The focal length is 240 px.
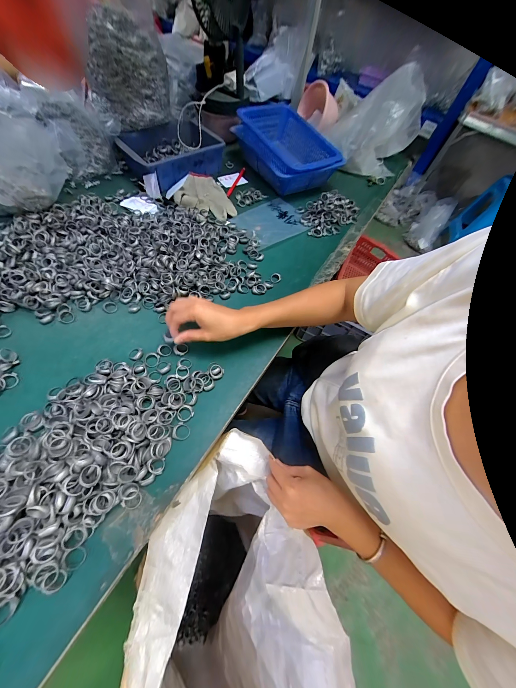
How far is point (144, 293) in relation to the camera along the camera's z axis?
451mm

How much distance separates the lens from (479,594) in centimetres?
16.8

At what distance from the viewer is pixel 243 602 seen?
1.195 ft

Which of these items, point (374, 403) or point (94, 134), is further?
point (94, 134)

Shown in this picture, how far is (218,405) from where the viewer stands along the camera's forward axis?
14.56 inches

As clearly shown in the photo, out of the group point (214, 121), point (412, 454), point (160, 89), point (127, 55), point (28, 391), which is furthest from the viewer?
point (214, 121)

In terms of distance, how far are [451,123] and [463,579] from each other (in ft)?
7.32

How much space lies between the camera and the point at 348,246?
58.7 centimetres

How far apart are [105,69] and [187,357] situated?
74.1 centimetres

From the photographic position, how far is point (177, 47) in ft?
3.00

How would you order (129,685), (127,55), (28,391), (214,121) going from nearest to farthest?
(129,685)
(28,391)
(127,55)
(214,121)

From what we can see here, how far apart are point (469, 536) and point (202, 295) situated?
453mm

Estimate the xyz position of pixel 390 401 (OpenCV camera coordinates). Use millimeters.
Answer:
(138, 60, 246)

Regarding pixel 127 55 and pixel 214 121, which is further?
pixel 214 121

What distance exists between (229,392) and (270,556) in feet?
0.84

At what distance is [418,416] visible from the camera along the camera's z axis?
8.78 inches

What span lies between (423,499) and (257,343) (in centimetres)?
30.0

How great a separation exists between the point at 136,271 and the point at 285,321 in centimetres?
29.9

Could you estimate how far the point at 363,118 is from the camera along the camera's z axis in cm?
72.1

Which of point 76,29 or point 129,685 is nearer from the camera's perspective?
point 129,685

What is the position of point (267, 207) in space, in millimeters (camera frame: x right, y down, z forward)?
(26, -365, 634)

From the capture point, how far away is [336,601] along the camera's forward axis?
0.81 meters

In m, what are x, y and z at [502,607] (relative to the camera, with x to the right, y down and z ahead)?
(0.163, 0.176, 0.158)
